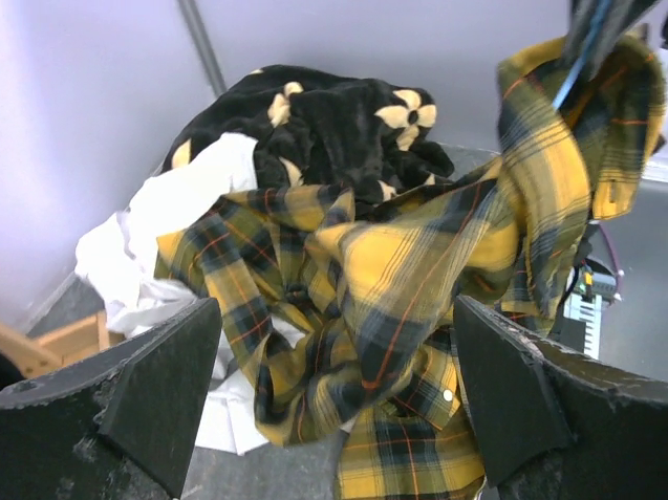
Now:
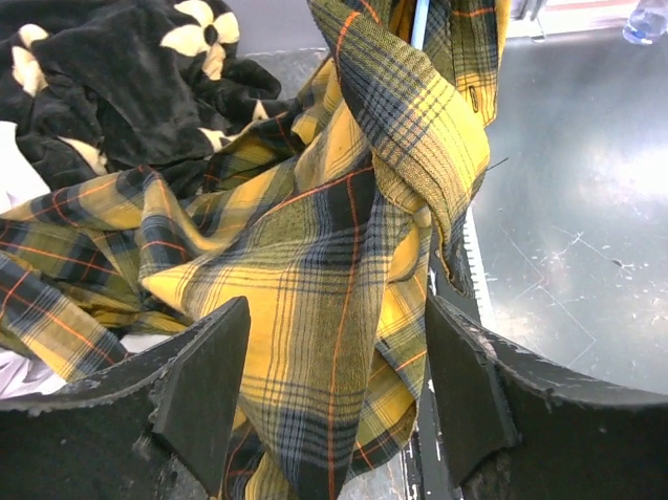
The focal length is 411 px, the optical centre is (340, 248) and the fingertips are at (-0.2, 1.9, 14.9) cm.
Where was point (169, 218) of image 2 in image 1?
[346, 214]
